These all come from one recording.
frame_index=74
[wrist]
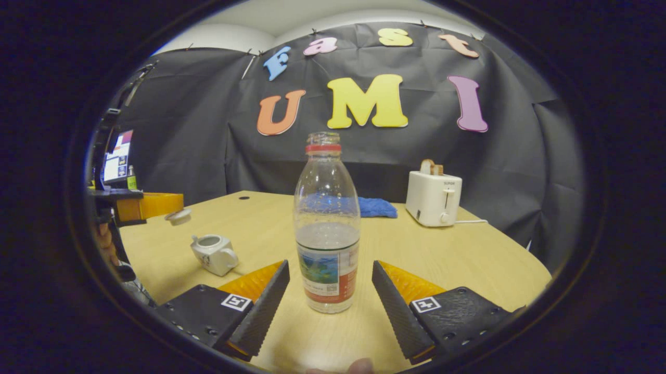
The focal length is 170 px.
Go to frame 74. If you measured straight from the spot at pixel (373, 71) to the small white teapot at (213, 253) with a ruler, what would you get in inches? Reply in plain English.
The 3D distance between the spot at pixel (373, 71) and the small white teapot at (213, 253) comes to 36.9 inches.
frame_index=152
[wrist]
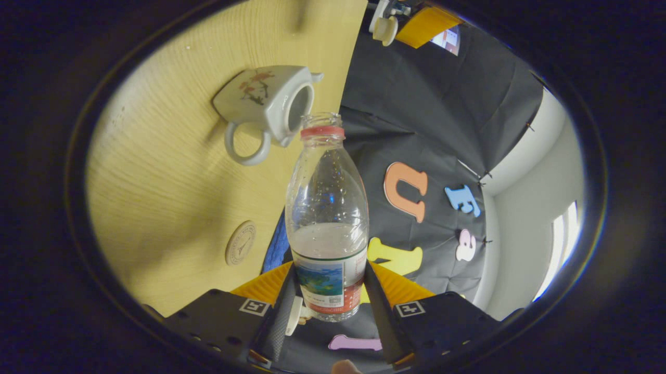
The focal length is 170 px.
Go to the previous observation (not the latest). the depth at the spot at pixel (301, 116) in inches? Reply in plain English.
As far as I can tell, the spot at pixel (301, 116) is 30.5 inches from the camera.
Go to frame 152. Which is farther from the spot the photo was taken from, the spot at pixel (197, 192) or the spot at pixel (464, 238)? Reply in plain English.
Comparing how far the spot at pixel (197, 192) and the spot at pixel (464, 238) are from the camera, the farther is the spot at pixel (464, 238).
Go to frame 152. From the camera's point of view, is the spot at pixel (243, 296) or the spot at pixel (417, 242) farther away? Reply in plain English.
Out of the spot at pixel (417, 242) and the spot at pixel (243, 296), the one further from the camera is the spot at pixel (417, 242).
